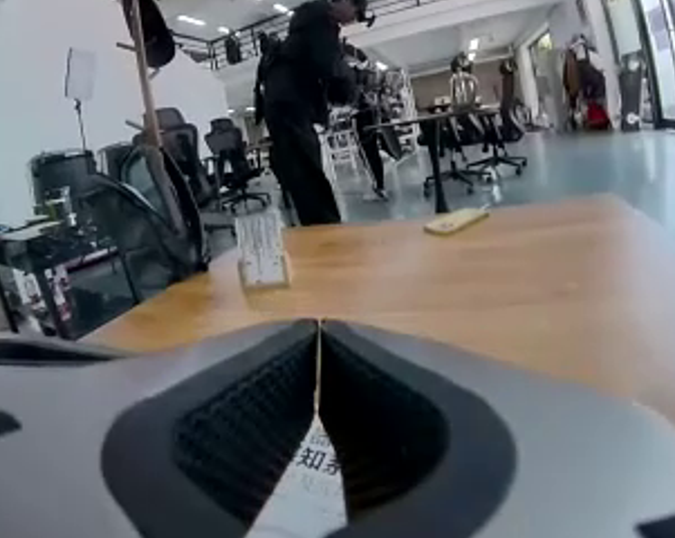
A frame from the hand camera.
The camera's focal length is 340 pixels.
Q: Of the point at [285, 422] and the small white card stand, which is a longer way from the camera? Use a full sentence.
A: Comparing the point at [285, 422] with the small white card stand, the object at greater depth is the small white card stand.
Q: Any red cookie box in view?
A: Nope.
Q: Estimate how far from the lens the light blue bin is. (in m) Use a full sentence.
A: I don't see any light blue bin in this image.
